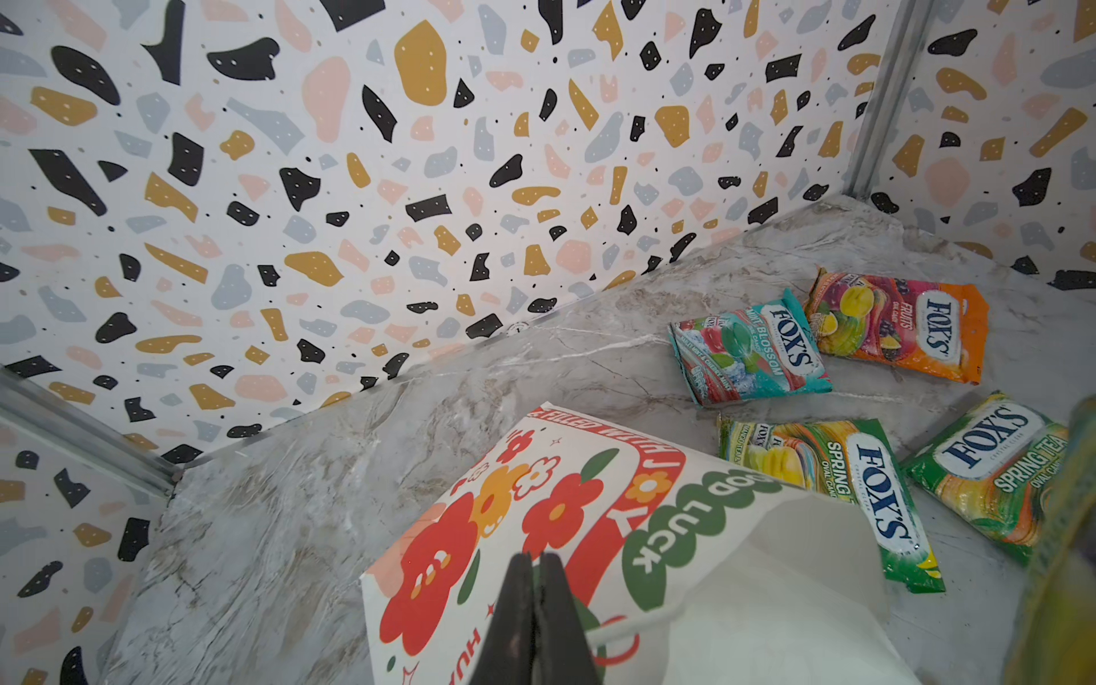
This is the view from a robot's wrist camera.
Q1. Of two statements, 'the orange packet seen at (x=911, y=324) is left of the centre' and 'the orange packet seen at (x=911, y=324) is right of the centre', which is false, the second or the first?
A1. The first

Q2. To reach the teal packet seen at (x=748, y=353) from the image centre, should the gripper move towards or away from the image's right edge?
A2. Towards

Q3. If this photo were flipped top-to-bottom, on which side of centre would the orange packet seen at (x=911, y=324) be: right or left?
A3. Right

